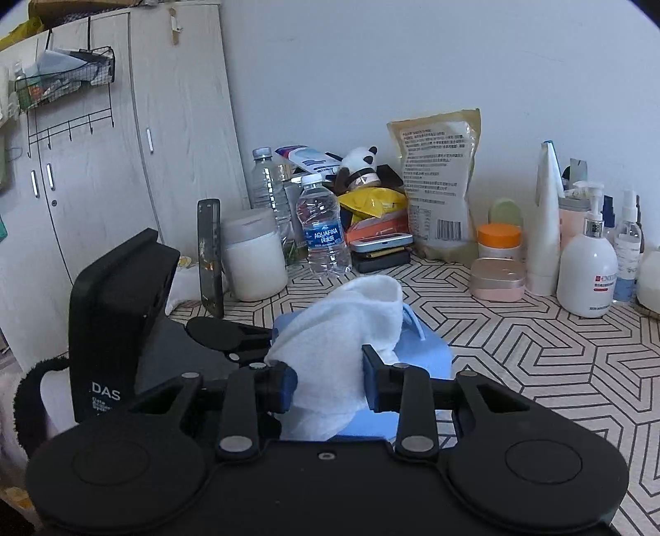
Comparing the bunched white cloth at (x=342, y=330) and the point at (x=298, y=511), the more distant object is the bunched white cloth at (x=342, y=330).
Seen from the camera, the point at (x=236, y=37) lies at a depth of 32in.
The point at (x=267, y=178) appears at a camera distance of 19in.
Between the point at (x=560, y=445) and the point at (x=235, y=267), the more distant from the lens is the point at (x=235, y=267).
The range from the camera to the point at (x=570, y=203) is 11in.
Going straight from the bunched white cloth at (x=342, y=330) to the point at (x=570, y=203) covers 13in.
The point at (x=235, y=267) and the point at (x=510, y=496) sit about 16in from each other.
The 3D distance between the point at (x=298, y=511) and the point at (x=267, y=178) comes to 20in.
